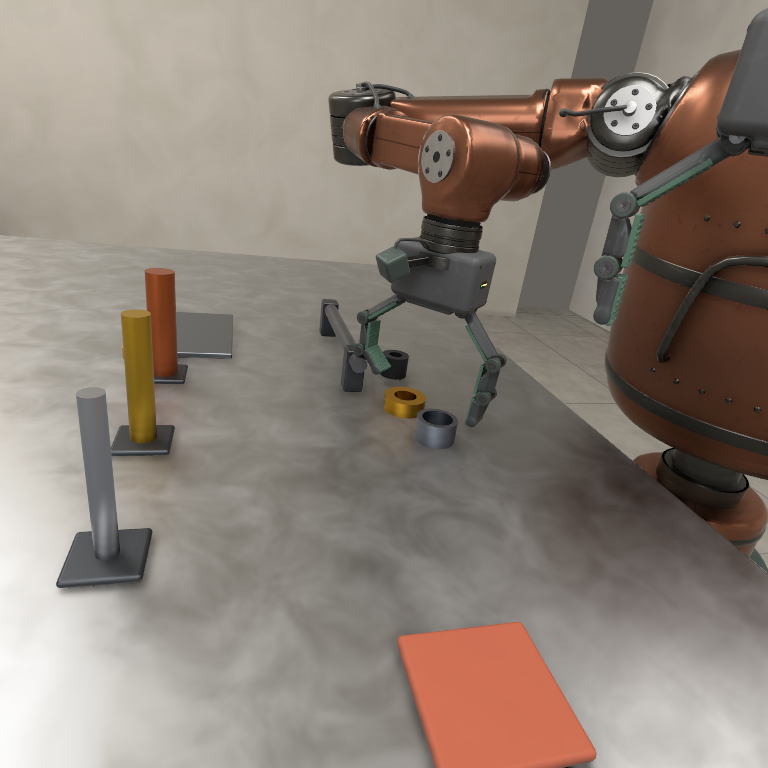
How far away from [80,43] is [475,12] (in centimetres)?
244.5

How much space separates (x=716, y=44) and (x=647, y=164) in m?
3.939

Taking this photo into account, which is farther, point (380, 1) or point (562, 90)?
point (380, 1)

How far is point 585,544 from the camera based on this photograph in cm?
45.6

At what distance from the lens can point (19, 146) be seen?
319.8 cm

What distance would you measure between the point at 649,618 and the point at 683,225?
0.455 m

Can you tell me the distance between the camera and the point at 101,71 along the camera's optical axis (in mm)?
3142

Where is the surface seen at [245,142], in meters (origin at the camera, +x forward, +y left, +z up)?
(3.480, 0.911, 1.588)

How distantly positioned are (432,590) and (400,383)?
1.222 ft

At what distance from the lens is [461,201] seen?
1.664ft

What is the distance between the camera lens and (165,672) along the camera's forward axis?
0.301 metres

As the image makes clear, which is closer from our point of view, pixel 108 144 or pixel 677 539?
pixel 677 539

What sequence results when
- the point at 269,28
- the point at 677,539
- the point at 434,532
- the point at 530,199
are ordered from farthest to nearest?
1. the point at 530,199
2. the point at 269,28
3. the point at 677,539
4. the point at 434,532

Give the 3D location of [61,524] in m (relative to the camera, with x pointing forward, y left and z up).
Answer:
(0.398, 0.243, -0.106)

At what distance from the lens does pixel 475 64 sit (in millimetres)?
3619

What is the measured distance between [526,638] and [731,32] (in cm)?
446.0

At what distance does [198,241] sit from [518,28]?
8.594 feet

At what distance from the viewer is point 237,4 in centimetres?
316.5

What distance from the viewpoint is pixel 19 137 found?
10.432 feet

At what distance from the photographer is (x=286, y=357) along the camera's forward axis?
2.489 feet

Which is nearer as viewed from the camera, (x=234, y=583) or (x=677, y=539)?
(x=234, y=583)

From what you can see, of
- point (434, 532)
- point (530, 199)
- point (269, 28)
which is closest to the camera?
point (434, 532)

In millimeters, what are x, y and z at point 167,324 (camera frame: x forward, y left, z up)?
(615, 252, 69)
